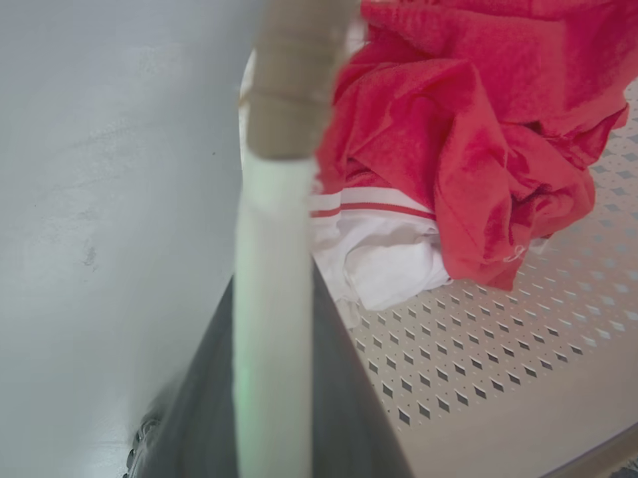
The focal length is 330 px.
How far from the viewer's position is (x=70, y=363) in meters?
0.351

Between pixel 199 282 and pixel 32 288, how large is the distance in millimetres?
167

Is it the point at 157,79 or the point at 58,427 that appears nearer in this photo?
the point at 157,79

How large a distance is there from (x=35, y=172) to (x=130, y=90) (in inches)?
4.43

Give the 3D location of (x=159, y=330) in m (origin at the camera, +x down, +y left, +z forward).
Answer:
(0.107, 0.183, 0.361)

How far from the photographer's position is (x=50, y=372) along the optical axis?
1.147ft

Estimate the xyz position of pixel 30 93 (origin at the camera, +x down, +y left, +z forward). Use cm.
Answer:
(-11.5, 22.8, 22.5)

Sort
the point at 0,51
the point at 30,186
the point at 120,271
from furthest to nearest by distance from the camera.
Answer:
the point at 120,271, the point at 30,186, the point at 0,51

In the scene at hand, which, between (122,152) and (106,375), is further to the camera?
(106,375)

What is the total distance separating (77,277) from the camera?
306mm

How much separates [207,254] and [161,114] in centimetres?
14.4

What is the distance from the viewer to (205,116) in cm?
26.5

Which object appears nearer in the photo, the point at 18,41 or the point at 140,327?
the point at 18,41

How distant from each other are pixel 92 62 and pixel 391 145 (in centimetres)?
23.7

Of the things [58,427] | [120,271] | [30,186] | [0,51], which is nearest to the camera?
[0,51]

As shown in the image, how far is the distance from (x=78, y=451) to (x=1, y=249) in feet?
1.077

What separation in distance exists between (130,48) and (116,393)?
0.397 meters

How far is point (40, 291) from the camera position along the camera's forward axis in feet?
0.989

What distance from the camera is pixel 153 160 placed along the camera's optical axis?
0.271 m

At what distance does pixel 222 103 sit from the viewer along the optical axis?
0.857 feet

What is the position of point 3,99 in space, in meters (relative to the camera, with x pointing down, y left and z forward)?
(-0.110, 0.249, 0.221)

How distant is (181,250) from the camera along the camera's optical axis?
32.2cm

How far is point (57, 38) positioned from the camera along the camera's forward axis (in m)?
0.215
